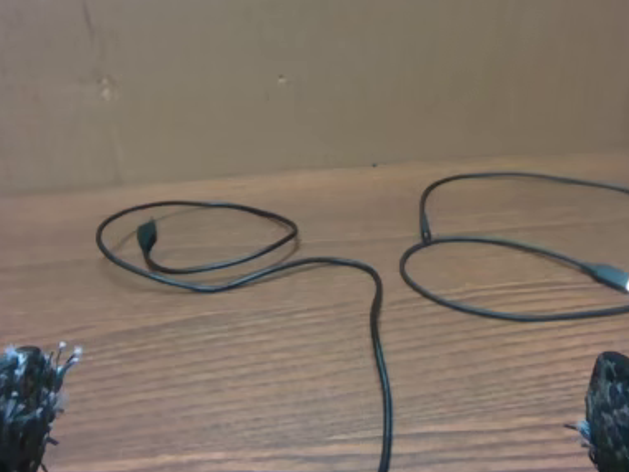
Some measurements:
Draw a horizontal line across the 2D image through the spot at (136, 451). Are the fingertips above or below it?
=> In the 2D image, the fingertips are above the spot at (136, 451).
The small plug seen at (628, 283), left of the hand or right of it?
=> Easy: right.
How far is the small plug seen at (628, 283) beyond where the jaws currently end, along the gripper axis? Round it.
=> 27 cm in the pointing direction.
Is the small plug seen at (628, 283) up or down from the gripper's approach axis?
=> It's down.
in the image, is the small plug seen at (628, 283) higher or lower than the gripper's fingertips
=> The small plug seen at (628, 283) is higher in the image.
